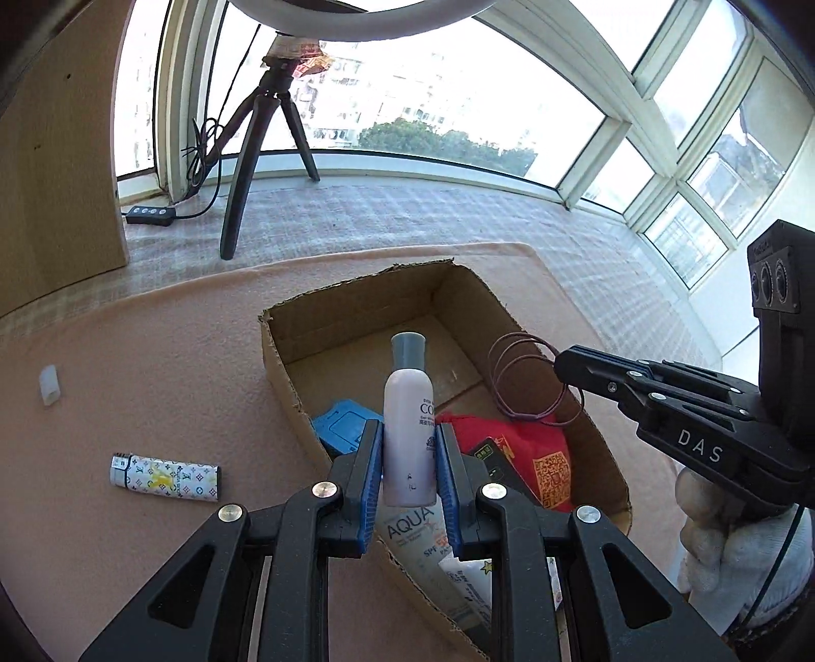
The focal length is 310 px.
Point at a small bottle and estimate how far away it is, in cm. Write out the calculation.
Position in the image: (408, 446)
Opposite edges: (383, 419), (434, 419)
Apparent size = 434 - 383 = 51 px
Real size ≈ 1.9 cm
Depth = focal length * real size / apparent size = 310 * 1.9 / 51 = 11.5 cm
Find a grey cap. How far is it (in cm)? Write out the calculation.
Position in the image: (408, 346)
Opposite edges: (392, 351), (424, 351)
Apparent size = 424 - 392 = 32 px
Real size ≈ 1.4 cm
Depth = focal length * real size / apparent size = 310 * 1.4 / 32 = 13.6 cm
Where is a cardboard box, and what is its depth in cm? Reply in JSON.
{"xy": [326, 341], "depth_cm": 22.9}
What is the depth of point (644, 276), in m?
0.756
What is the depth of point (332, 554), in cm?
6.6
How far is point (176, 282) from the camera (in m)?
0.221
